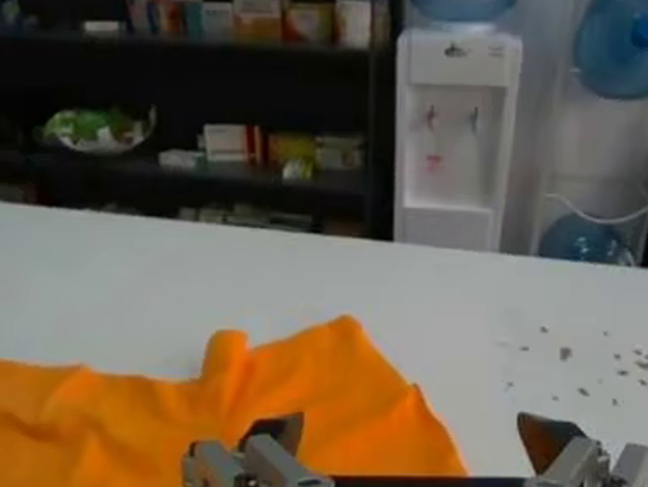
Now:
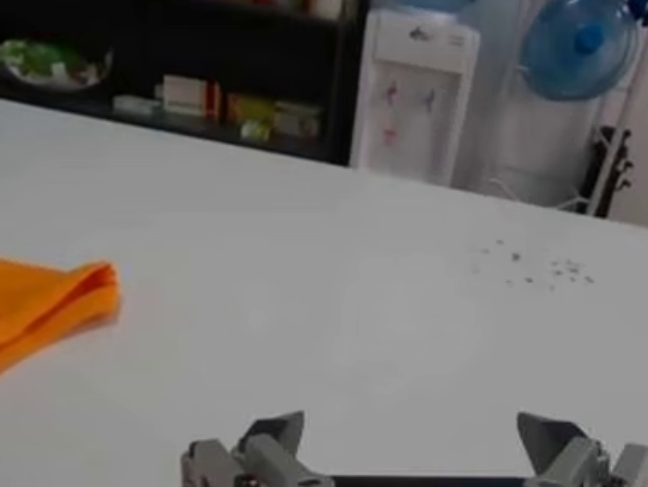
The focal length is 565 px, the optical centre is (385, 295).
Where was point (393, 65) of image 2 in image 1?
[430, 88]
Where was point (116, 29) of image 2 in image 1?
[156, 86]
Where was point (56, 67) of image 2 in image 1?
[102, 132]
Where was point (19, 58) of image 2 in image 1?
[69, 128]
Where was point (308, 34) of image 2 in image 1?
[340, 66]
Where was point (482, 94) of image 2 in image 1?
[533, 102]
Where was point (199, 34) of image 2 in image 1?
[235, 80]
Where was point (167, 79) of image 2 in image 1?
[207, 128]
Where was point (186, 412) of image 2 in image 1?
out of view
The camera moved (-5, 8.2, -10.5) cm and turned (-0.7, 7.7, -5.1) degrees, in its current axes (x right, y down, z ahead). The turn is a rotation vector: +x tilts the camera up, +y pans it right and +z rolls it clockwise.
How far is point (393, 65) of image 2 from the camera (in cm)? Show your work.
In image 1: (430, 88)
Lens distortion: small
Corrected for the turn = (430, 88) rotated by (0.7, -7.7, 5.1) degrees = (373, 82)
Disparity in x = 373 - 393 = -20 px
Pixels from centre = 373 - 385 = -12 px
Depth = (focal length * move right - pixels from centre * move ahead) / disparity = (565 * (-5) - (-12) * (-10.5)) / (-20) = (-2825 - 126) / (-20) = -2951 / (-20) = 147.6 cm
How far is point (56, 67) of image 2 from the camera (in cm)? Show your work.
In image 1: (102, 132)
Lens distortion: small
Corrected for the turn = (102, 132) rotated by (0.7, -7.7, 5.1) degrees = (16, 81)
Disparity in x = 16 - 56 = -40 px
Pixels from centre = 16 - 385 = -369 px
Depth = (focal length * move right - pixels from centre * move ahead) / disparity = (565 * (-5) - (-369) * (-10.5)) / (-40) = (-2825 - 3874.5) / (-40) = -6699.5 / (-40) = 167.5 cm
